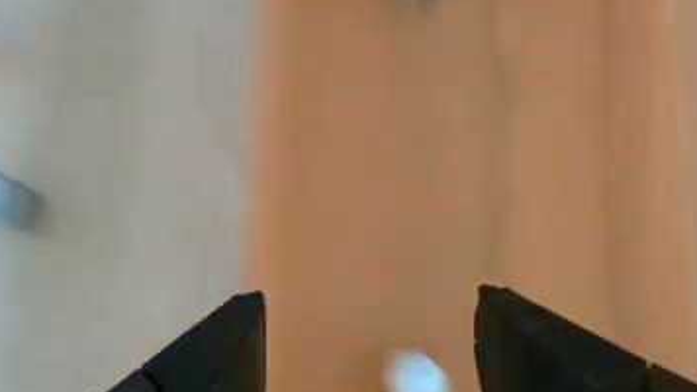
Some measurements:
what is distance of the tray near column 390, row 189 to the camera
257 mm
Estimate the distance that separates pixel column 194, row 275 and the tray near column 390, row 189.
85 mm
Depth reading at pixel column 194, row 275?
242 mm
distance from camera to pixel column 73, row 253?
239 mm
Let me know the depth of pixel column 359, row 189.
256 mm
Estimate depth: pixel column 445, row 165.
262 mm
